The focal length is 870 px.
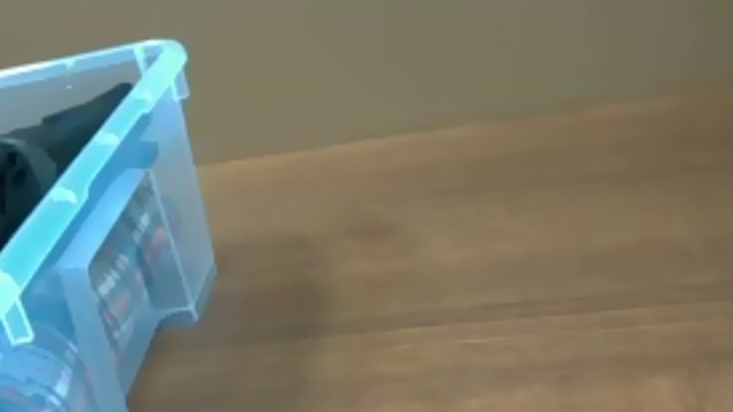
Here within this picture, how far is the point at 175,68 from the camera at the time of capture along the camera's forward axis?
1.463ft

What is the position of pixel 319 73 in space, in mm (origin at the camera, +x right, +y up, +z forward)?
(-33, 94, 613)

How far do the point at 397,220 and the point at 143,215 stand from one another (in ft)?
0.525

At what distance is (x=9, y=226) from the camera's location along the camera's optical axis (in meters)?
0.341

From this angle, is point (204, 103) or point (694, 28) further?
point (204, 103)

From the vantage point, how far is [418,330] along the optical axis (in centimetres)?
43.0

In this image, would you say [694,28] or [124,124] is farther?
[694,28]

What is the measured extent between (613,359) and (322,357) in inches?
5.41

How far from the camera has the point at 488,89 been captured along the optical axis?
607 millimetres

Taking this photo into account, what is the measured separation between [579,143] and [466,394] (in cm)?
23.7

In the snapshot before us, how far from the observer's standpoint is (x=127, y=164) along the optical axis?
0.392m

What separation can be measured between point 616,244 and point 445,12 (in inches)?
8.32

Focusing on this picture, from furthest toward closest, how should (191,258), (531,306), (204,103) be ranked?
(204,103) > (191,258) > (531,306)

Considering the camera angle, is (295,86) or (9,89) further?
(295,86)

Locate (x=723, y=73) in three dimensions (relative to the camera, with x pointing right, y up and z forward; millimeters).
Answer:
(243, 90, 583)

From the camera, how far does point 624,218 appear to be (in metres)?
0.476

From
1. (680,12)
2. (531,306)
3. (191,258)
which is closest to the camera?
(531,306)

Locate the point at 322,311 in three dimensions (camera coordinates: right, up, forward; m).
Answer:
(-0.023, -0.055, 0.462)

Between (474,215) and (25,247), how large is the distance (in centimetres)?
28.1

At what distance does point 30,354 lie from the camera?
0.992ft

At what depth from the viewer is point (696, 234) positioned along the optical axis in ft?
1.471

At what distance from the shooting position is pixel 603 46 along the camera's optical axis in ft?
1.910

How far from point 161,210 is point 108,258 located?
0.064m
